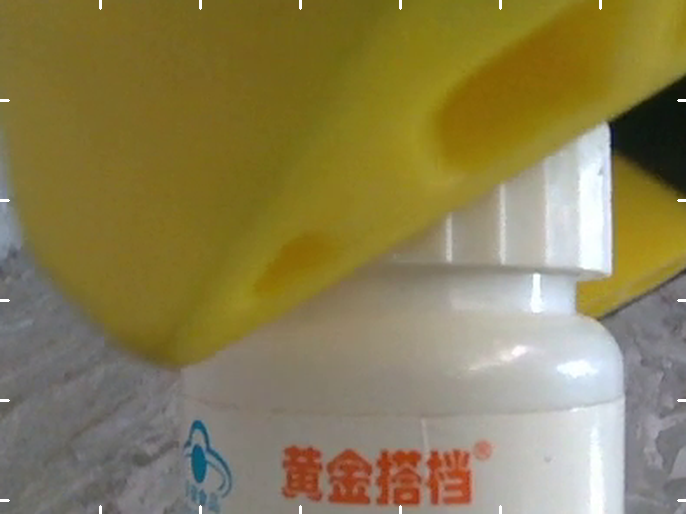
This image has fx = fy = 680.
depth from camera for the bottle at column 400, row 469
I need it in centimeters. roughly 4.9 cm
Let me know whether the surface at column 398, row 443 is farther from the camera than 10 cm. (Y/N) N
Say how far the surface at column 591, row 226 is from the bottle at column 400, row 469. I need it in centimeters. roughly 2.7 cm
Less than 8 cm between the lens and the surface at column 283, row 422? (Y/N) Y
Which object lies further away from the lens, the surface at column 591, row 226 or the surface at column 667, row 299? the surface at column 667, row 299
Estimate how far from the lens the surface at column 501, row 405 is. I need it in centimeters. roughly 5.0 cm
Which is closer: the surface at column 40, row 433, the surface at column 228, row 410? the surface at column 228, row 410
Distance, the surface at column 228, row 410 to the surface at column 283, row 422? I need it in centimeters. roughly 0.5 cm
